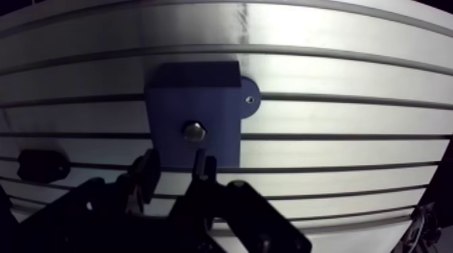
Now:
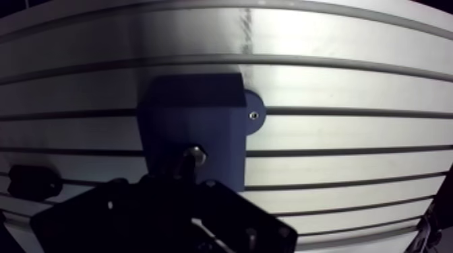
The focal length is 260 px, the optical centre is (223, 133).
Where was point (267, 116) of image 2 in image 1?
[262, 101]
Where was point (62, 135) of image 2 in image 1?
[71, 120]
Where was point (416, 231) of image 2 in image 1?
[410, 221]
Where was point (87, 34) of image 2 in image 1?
[97, 25]
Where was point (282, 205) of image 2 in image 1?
[276, 188]
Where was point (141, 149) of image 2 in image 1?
[148, 131]
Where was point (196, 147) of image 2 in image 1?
[196, 123]
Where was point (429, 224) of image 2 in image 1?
[423, 214]
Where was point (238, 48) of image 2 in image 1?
[235, 38]
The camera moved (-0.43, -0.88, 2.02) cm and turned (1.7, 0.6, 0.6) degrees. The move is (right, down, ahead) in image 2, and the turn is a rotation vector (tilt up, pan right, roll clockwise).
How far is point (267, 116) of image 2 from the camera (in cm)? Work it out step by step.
Same point in image 1: (262, 101)
Lens distortion: small
With the camera's turn undone = (262, 101) rotated by (-1.7, -0.6, -0.6) degrees = (259, 108)
Disparity in x = 259 - 267 = -8 px, too small to triangulate
Depth by eye ≈ 24.5 cm
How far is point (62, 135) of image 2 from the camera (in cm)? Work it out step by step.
Same point in image 1: (71, 120)
Lens distortion: too large to triangulate
Depth by eye ≈ 26.0 cm
